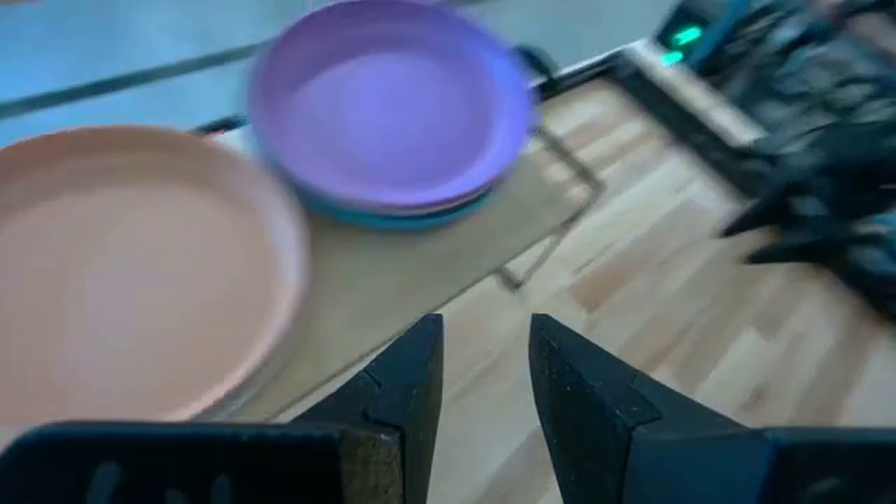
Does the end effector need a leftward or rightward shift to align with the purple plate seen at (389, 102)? left
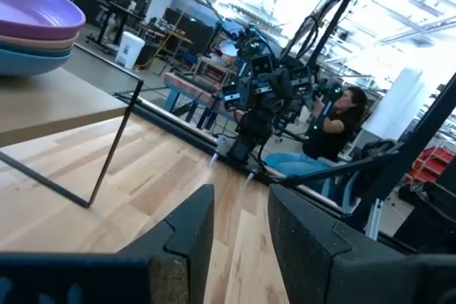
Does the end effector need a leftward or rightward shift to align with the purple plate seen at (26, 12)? left
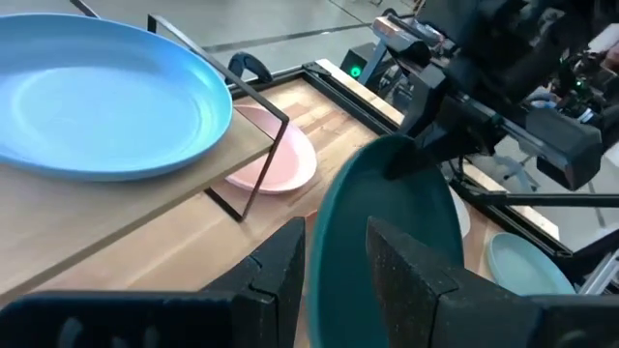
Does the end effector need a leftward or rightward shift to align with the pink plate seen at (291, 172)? left
